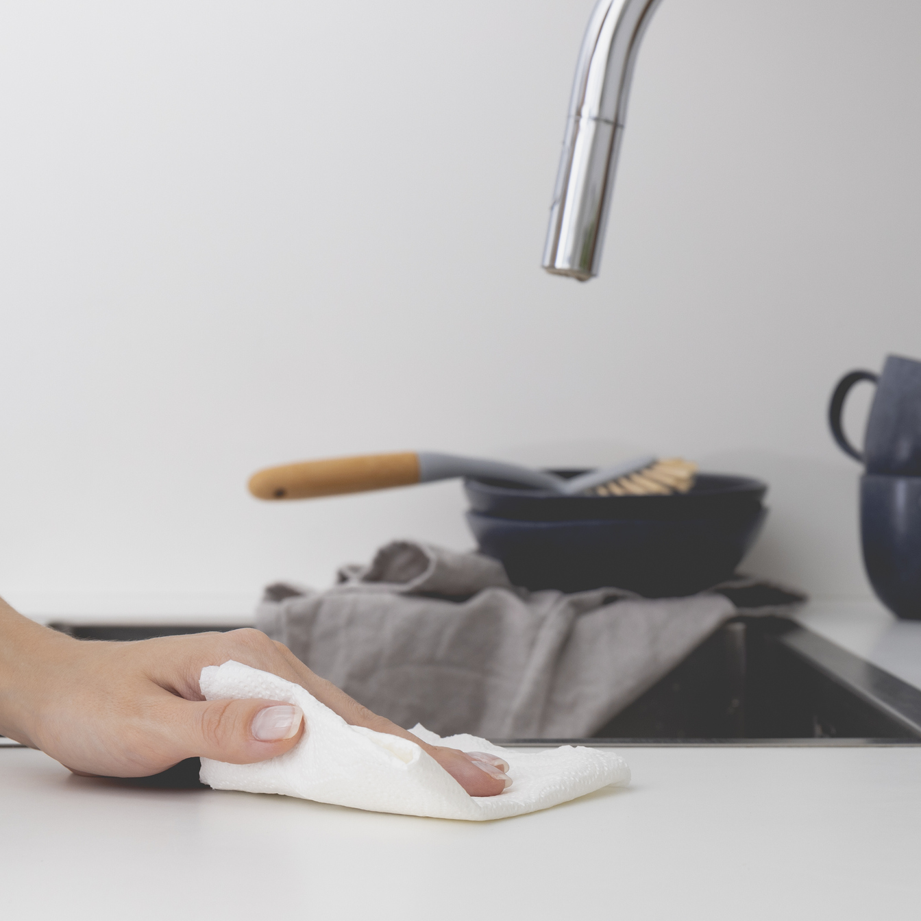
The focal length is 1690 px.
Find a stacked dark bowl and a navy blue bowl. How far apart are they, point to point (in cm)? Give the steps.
Stacked dark bowl: pixel (617, 534), depth ≈ 104.1 cm
Navy blue bowl: pixel (617, 507), depth ≈ 104.4 cm
Gap in the image plane ≈ 1.6 cm
Depth gap = 104.4 − 104.1 = 0.3 cm
Straight-line distance = √(gap in the image plane² + depth gap²) = √(1.6² + 0.3²) = 1.6 cm
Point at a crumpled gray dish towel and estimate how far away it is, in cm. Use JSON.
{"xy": [493, 643], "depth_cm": 104.3}
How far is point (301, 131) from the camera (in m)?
1.205
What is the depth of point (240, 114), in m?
1.208
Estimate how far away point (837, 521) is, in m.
1.187
